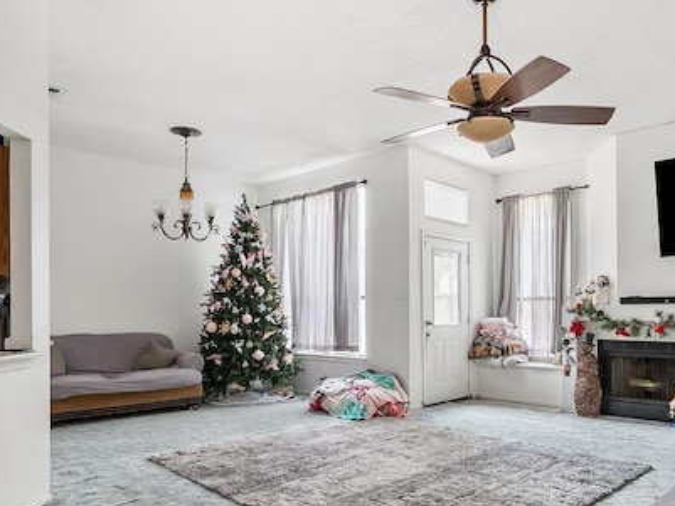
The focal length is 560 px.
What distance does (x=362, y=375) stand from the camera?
20.8ft

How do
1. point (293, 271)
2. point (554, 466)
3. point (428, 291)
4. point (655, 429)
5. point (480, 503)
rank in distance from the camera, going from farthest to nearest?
point (293, 271)
point (428, 291)
point (655, 429)
point (554, 466)
point (480, 503)

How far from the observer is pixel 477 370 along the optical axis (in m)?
7.04

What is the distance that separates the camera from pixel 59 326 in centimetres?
666

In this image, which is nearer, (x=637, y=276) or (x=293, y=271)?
(x=637, y=276)

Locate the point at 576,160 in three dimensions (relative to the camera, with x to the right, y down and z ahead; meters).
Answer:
(2.96, -1.14, 6.73)

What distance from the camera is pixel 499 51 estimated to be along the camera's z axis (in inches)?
158

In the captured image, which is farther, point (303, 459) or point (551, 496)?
point (303, 459)

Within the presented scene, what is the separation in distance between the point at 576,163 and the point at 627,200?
4.04 ft

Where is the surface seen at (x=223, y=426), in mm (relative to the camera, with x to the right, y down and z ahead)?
(-1096, 1696, 5551)

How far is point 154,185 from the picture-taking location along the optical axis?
7556 mm

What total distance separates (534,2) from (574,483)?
2.99m

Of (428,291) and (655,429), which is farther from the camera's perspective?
(428,291)

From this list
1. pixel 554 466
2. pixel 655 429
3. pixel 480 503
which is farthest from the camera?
pixel 655 429

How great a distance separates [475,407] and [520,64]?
386 cm

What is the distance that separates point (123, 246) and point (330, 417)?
3423 millimetres

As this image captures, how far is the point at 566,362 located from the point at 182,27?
496 cm

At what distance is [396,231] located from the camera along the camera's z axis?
6.47m

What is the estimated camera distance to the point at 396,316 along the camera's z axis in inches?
251

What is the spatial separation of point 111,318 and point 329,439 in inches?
141

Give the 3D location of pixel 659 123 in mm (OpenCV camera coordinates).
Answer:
(3200, -1288, 5358)

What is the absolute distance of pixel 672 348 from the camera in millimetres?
5242

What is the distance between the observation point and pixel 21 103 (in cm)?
330
